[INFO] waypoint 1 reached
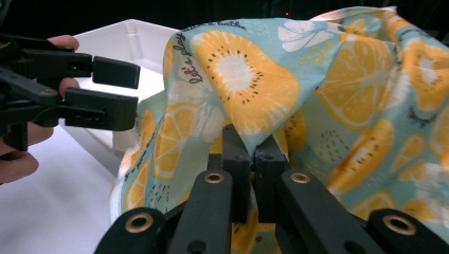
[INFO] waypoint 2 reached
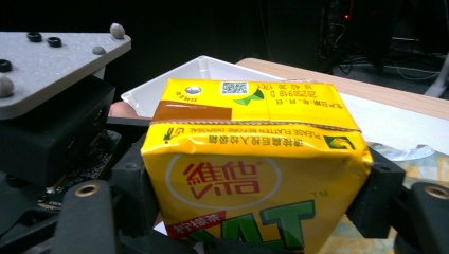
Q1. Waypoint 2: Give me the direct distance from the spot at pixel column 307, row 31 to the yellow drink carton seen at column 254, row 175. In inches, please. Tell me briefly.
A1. That's roughly 63.6 inches.

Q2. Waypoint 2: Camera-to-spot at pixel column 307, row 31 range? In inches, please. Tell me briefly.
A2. 57.6 inches.

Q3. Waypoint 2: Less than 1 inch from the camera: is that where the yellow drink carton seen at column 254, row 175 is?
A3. No

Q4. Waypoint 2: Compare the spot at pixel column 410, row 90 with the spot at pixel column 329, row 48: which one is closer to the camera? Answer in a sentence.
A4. The spot at pixel column 410, row 90 is closer to the camera.

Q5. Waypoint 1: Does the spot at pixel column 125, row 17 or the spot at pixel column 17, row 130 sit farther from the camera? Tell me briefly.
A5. The spot at pixel column 125, row 17 is more distant.

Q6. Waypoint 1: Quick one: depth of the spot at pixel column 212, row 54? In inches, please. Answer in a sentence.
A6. The spot at pixel column 212, row 54 sits about 3.8 inches away.

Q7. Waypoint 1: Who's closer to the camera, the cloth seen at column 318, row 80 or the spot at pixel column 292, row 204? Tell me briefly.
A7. The spot at pixel column 292, row 204, I think.

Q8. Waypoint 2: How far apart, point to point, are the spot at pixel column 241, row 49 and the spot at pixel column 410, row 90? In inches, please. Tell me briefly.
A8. It comes to 42.7 inches.

